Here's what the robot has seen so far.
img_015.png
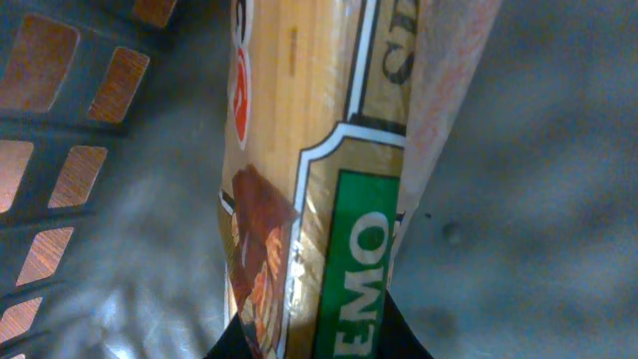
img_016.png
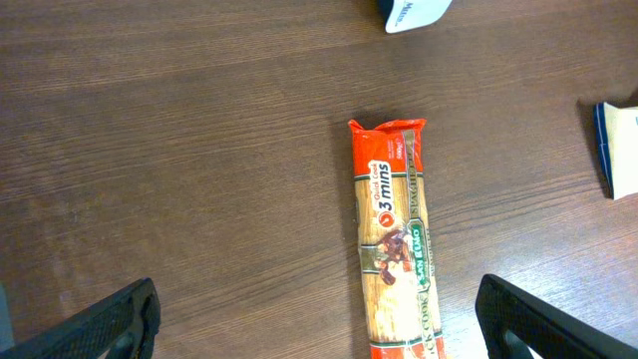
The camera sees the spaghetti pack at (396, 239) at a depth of 35 centimetres.
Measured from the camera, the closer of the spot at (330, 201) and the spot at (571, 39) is the spot at (330, 201).
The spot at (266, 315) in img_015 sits 6 centimetres from the camera.
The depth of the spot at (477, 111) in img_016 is 44 centimetres.
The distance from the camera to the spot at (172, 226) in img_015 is 16 centimetres.
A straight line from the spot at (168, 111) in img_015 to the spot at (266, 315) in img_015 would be 11 centimetres long.
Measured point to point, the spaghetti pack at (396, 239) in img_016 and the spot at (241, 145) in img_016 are 20 centimetres apart.
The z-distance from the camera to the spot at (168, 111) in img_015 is 14 centimetres.
